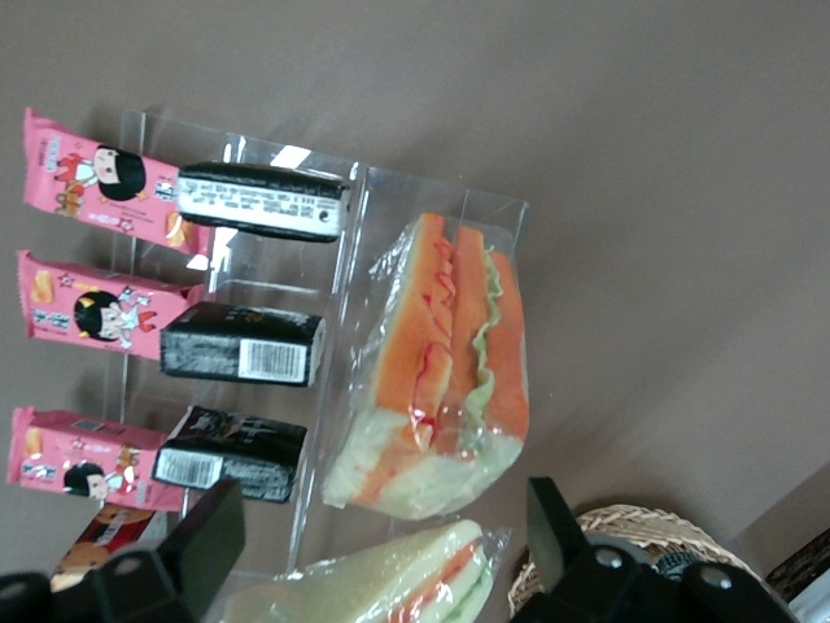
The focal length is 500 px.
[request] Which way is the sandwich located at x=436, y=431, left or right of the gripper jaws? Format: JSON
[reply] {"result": "right"}
